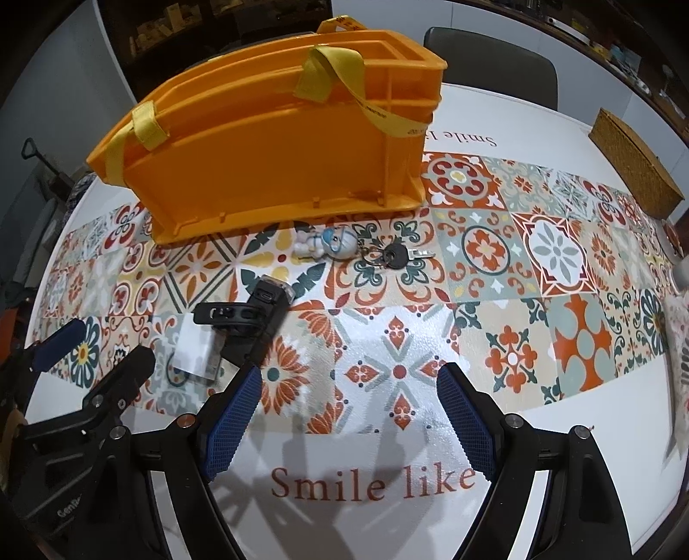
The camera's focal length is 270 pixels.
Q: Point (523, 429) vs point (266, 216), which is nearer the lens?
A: Point (523, 429).
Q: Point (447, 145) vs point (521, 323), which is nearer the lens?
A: Point (521, 323).
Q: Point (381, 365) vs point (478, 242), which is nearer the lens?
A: Point (381, 365).
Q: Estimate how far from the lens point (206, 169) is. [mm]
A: 172 mm.
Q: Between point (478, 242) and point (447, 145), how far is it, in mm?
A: 160 mm.
